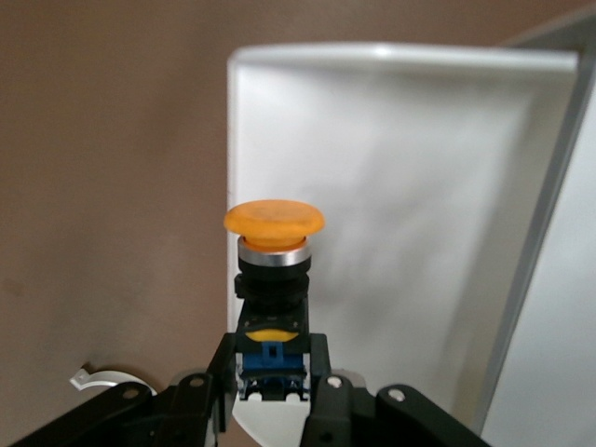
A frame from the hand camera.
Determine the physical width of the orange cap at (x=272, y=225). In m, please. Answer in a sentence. A gripper closing on the orange cap at (x=272, y=225) needs an opening of about 0.038 m.
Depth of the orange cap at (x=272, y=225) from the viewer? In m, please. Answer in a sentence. The orange cap at (x=272, y=225) lies at roughly 0.133 m from the camera.
